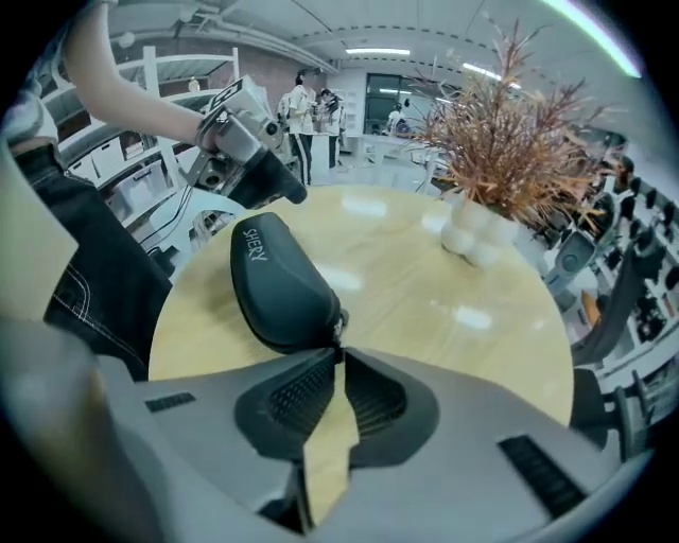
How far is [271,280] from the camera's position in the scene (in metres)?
0.113

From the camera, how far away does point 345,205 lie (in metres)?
0.295

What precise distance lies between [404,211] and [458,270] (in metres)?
0.156

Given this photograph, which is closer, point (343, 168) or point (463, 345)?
point (463, 345)

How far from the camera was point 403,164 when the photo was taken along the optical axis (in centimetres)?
129.8

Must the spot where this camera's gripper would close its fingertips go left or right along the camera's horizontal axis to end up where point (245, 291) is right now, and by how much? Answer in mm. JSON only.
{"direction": "left", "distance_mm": 58}

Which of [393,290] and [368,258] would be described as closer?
[393,290]

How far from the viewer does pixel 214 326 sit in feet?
0.434

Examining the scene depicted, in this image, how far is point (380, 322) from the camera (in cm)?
14.0

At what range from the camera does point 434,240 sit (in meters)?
0.224

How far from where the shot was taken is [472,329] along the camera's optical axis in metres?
0.129

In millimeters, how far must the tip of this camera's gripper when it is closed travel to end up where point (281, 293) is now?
50

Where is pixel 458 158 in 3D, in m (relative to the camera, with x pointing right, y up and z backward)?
(0.134, 0.124, -0.134)

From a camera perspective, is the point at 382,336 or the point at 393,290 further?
the point at 393,290

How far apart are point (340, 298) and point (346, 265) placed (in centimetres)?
4.6

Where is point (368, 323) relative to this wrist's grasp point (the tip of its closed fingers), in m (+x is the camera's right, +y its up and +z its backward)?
(0.034, 0.002, -0.033)

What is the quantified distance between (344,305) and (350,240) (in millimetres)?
103

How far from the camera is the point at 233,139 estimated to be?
107 millimetres

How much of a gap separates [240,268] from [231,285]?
0.209ft

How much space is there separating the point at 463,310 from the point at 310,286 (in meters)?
0.161

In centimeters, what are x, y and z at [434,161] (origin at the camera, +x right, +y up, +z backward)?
(80.4, 90.4, -108.7)

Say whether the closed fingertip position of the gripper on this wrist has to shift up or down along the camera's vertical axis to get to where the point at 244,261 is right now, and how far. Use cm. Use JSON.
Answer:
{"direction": "up", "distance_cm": 5.9}

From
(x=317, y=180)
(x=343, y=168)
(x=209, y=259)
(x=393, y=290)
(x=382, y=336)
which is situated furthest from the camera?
(x=343, y=168)

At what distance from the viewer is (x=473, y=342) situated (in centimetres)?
12.0

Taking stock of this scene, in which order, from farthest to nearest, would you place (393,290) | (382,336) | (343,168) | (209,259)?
(343,168)
(209,259)
(393,290)
(382,336)

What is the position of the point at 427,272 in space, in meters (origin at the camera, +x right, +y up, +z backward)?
(0.107, -0.005, -0.181)

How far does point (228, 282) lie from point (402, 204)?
0.334m
